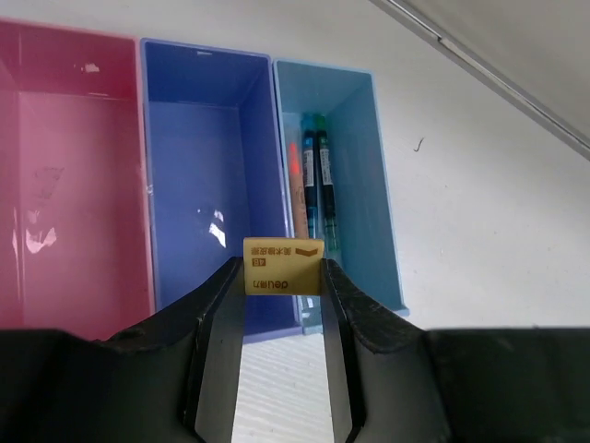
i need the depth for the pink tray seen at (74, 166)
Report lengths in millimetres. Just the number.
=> 228
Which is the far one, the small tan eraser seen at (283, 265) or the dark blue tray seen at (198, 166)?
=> dark blue tray
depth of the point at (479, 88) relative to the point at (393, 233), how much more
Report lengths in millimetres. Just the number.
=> 168
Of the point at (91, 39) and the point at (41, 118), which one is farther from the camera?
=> point at (41, 118)
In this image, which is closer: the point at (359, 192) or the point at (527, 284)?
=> point at (359, 192)
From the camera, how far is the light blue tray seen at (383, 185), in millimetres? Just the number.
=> 240
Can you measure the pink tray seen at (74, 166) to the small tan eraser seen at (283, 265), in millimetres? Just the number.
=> 169
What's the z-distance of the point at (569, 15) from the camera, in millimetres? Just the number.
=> 349
